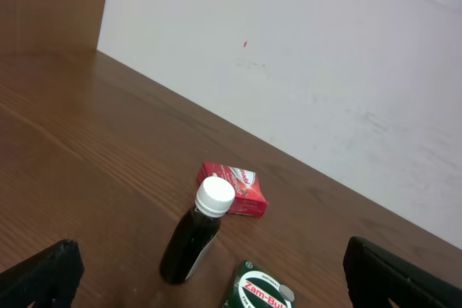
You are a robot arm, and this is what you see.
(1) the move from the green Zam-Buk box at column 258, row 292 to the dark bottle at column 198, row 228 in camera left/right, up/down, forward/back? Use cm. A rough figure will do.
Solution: 6 to the left; 7 up; 3 back
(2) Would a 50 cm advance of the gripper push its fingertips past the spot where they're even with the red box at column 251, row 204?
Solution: Yes
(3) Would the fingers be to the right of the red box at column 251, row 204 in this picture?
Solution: No
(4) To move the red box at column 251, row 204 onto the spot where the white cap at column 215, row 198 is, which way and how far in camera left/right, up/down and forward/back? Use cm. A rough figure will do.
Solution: 5 to the left; 3 up; 16 back
